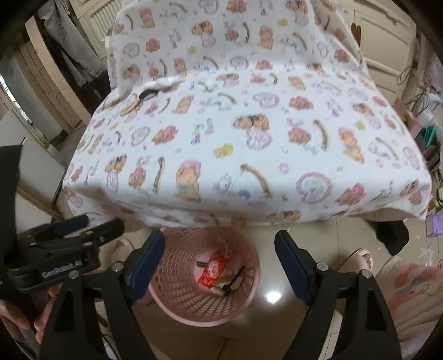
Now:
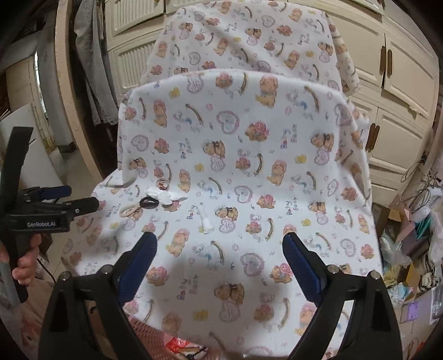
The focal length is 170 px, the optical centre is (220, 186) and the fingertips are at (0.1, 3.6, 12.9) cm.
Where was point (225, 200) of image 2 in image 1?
[223, 72]
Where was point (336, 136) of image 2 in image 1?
[308, 3]
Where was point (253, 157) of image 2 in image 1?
[240, 27]
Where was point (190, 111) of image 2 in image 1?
[173, 7]
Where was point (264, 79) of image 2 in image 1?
out of view
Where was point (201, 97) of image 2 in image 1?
out of view
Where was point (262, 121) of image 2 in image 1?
out of view
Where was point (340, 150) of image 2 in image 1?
[317, 17]
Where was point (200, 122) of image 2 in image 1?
[185, 12]
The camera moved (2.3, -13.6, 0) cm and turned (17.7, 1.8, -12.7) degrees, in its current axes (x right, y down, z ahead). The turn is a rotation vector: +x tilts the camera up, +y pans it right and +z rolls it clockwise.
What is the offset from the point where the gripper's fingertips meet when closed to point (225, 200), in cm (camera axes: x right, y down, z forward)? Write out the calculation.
In image 1: (223, 72)
Lens distortion: too large to triangulate
Depth by eye ≈ 29.8 cm
Right of the camera ≈ 0.9 cm
Down from the camera ≈ 2.3 cm
From the fingertips = (right, down, depth) - fingertips = (0.9, 2.3, 29.8) - (0.1, 3.6, 12.9) = (0.8, -1.3, 16.9) cm
Between the fingers? no
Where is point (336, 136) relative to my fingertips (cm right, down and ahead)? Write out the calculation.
In image 1: (308, 3)
Lens distortion: too large to triangulate
Depth by eye ≈ 19.5 cm
Right of the camera ≈ 16.8 cm
Down from the camera ≈ -7.3 cm
From the fingertips = (right, down, depth) - fingertips = (16.8, -7.3, 19.5) - (0.1, 3.6, 12.9) = (16.7, -10.9, 6.6) cm
Between the fingers? no
